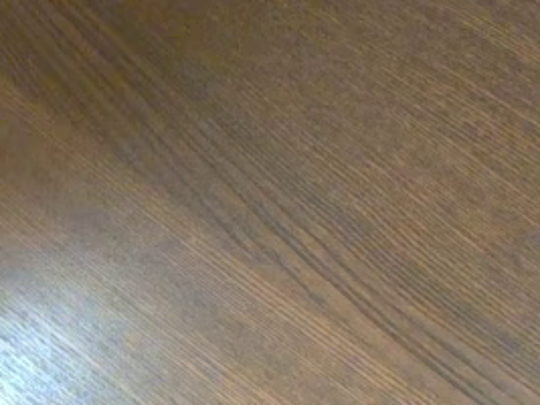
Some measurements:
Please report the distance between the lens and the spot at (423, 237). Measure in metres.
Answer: 0.303 metres
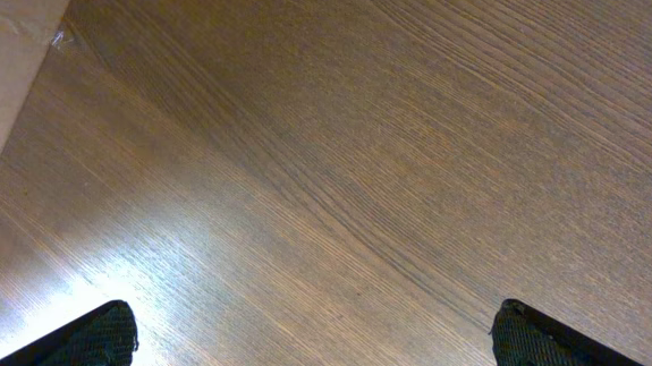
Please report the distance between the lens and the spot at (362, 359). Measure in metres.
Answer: 0.320 metres
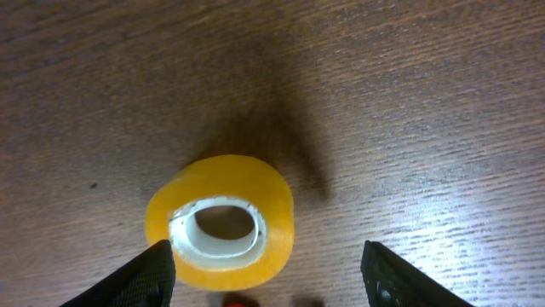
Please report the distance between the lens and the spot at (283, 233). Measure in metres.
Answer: 0.102 metres
